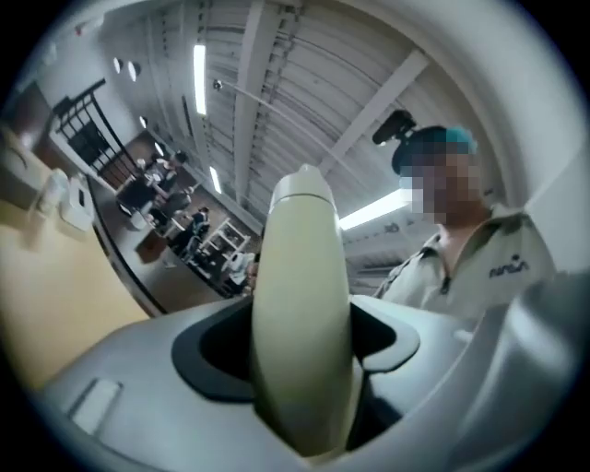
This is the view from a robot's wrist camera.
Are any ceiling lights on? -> Yes, they are lit.
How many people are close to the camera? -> There is one person close to the camera.
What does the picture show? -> A fisheye view of a large indoor room with a pale, rounded upright object in the middle, a person in a light jacket and cap on the right, and more people and equipment in the background.
camera to the surface at (x=291, y=335) distance pls -> 0.06 meters
